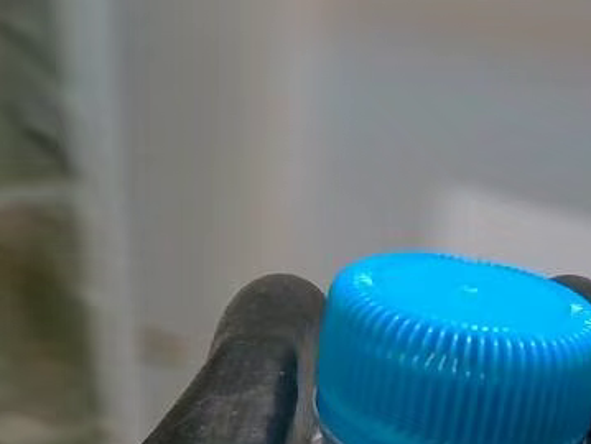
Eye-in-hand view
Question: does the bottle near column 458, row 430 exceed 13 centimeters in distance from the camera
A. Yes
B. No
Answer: B

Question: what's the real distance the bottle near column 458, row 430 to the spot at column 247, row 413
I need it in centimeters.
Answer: 2.0 centimeters.

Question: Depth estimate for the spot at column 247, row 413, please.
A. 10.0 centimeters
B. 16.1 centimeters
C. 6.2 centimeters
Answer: C

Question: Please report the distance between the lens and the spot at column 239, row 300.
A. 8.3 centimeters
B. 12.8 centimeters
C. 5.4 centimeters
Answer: A

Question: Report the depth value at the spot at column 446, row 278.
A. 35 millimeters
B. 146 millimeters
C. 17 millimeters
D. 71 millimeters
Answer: D

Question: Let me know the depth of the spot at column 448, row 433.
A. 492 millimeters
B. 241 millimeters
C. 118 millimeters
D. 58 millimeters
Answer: D

